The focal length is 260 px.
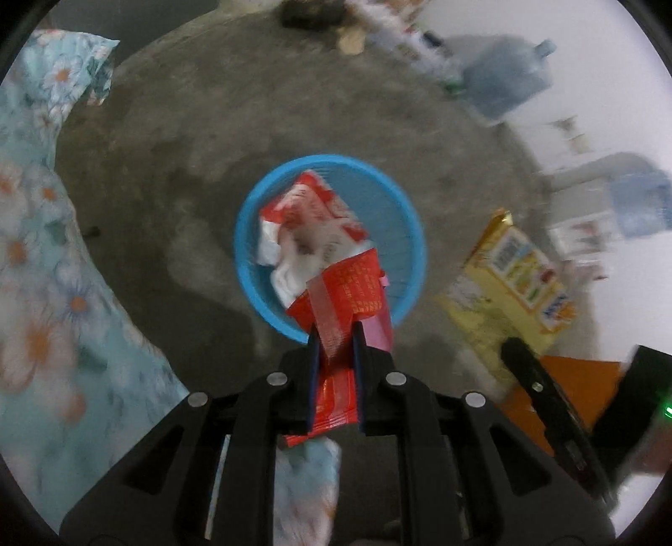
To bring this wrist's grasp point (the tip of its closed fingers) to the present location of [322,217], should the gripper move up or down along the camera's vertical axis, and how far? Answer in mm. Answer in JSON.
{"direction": "up", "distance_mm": 101}

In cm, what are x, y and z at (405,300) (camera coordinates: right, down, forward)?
(10.1, 4.4, 36.4)

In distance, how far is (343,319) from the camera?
0.451 ft

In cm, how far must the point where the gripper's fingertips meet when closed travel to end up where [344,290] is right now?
3.1

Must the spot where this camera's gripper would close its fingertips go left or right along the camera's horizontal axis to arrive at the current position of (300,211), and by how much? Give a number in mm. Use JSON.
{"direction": "left", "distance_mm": 46}

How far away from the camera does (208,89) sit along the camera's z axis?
1.619ft

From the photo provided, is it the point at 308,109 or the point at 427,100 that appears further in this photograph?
the point at 427,100

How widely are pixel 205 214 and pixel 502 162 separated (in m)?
1.08

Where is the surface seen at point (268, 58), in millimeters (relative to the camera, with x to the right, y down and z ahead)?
(-197, -620, 553)

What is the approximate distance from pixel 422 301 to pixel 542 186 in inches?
41.08

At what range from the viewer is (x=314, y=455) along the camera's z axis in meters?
0.23

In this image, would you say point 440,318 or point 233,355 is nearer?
point 233,355

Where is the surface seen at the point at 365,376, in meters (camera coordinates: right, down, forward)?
(0.012, 0.042, 0.096)

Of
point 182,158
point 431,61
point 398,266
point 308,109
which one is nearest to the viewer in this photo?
point 398,266

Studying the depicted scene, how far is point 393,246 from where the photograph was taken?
410mm

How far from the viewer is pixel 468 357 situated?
657 millimetres

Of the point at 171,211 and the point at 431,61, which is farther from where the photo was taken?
the point at 431,61

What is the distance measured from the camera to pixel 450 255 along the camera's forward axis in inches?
26.25

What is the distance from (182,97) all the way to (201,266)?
456mm

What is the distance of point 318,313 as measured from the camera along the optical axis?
0.14 m

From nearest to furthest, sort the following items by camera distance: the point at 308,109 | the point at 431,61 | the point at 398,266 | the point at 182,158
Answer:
the point at 398,266
the point at 182,158
the point at 308,109
the point at 431,61

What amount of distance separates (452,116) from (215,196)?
0.85 meters

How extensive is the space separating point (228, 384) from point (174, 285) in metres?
0.23

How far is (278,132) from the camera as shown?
545mm

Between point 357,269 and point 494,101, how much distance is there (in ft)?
3.62

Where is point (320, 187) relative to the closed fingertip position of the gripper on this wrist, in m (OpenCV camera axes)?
(-0.020, -0.143, 0.201)

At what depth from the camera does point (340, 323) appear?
0.14m
